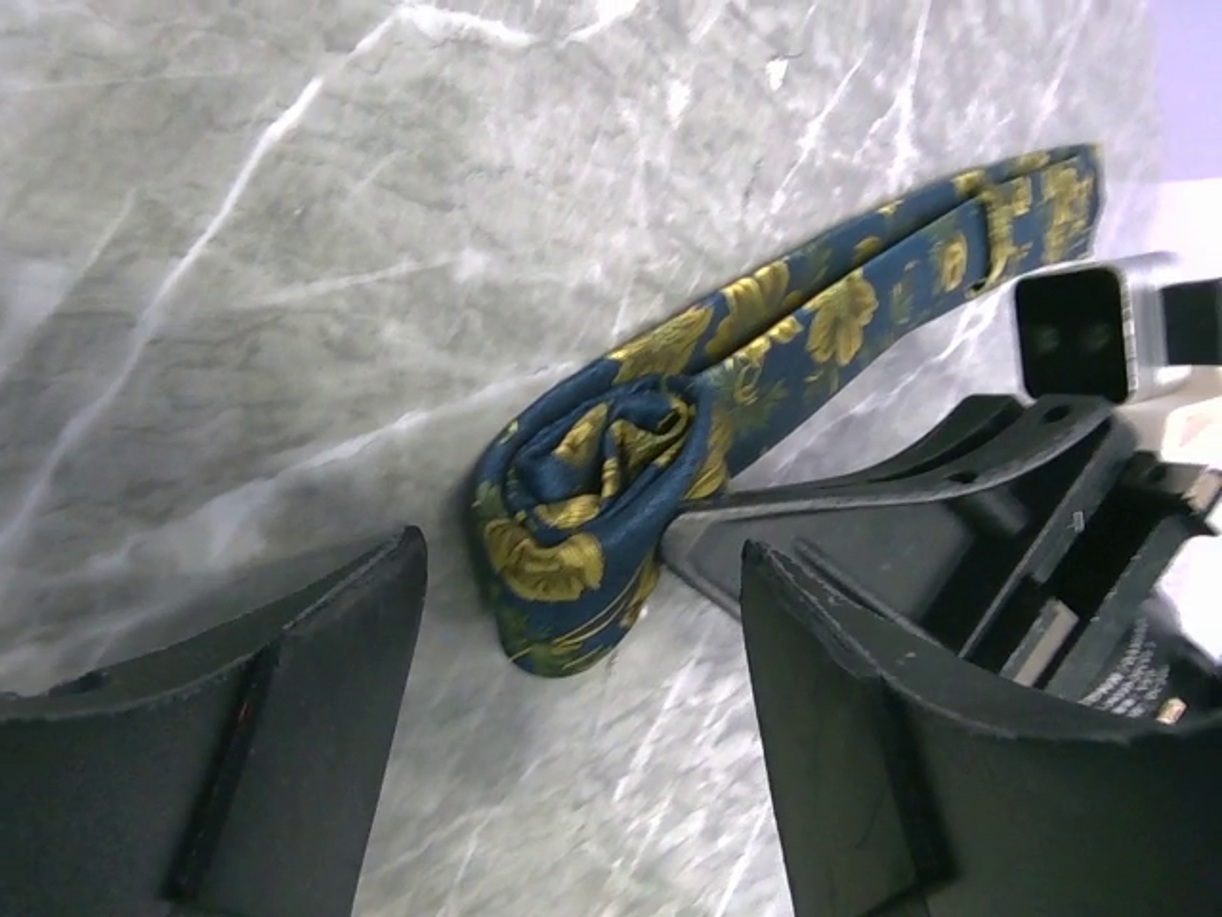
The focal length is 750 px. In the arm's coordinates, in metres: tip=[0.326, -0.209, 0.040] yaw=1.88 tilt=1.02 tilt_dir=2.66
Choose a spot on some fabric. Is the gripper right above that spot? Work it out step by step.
Fabric: at (579, 488)
Where the gripper would land: (578, 552)
Offset right in the picture ≈ 0.009 m
Offset up in the picture ≈ 0.010 m
Picture right, in the arm's axes = (cos(yaw), sin(yaw)) = (cos(1.88), sin(1.88)) = (-0.304, 0.953)
Picture up, in the arm's axes = (-sin(yaw), cos(yaw)) = (-0.953, -0.304)
Move = offset right · picture right + offset up · picture up = 0.009 · (-0.304, 0.953) + 0.010 · (-0.953, -0.304) = (-0.012, 0.006) m
New position = tip + move = (0.326, -0.209) + (-0.012, 0.006) = (0.314, -0.203) m
Distance to move = √((-0.012)² + 0.006²) = 0.013 m
Lined up (within 0.02 m)? 0.013 < 0.02, so yes
